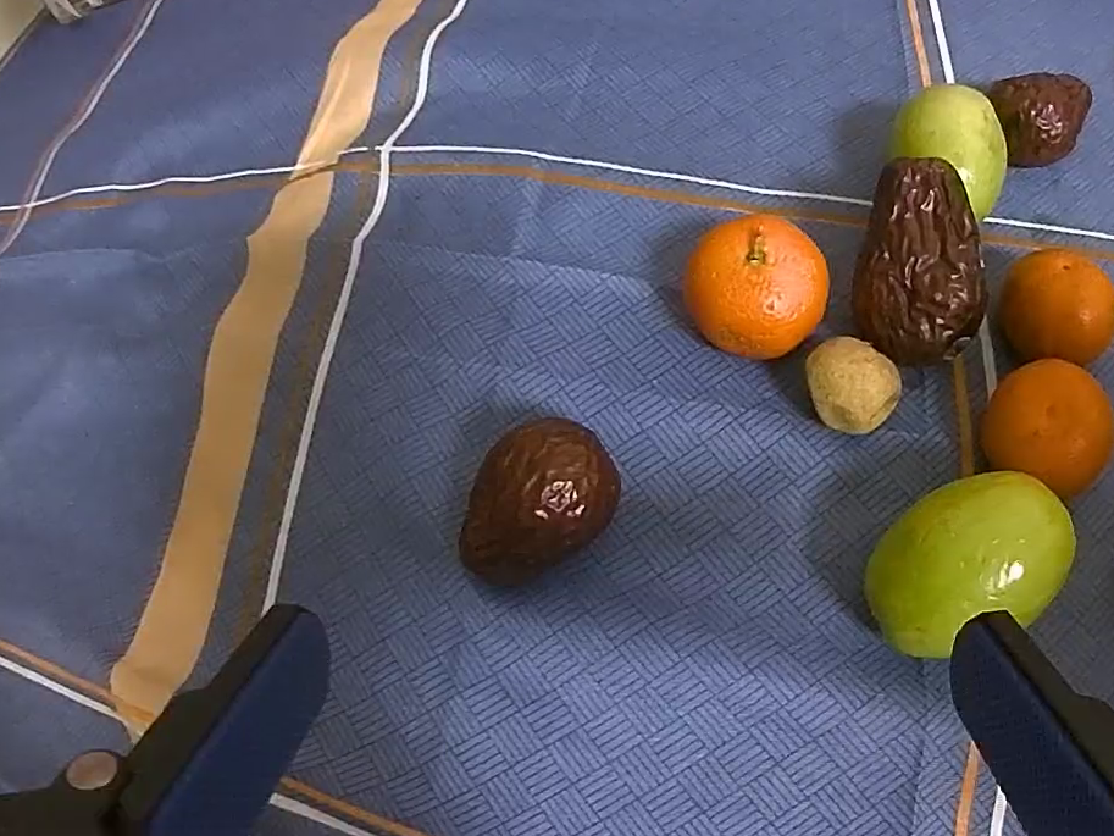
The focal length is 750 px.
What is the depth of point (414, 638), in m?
0.183
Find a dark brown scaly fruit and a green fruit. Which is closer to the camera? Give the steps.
Dark brown scaly fruit: pixel (549, 481), depth ≈ 17.1 cm
Green fruit: pixel (990, 542), depth ≈ 14.6 cm
Compare the depths: 14.6 < 17.1
Closer to the camera: green fruit
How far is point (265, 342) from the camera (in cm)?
22.9
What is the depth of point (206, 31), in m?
0.330
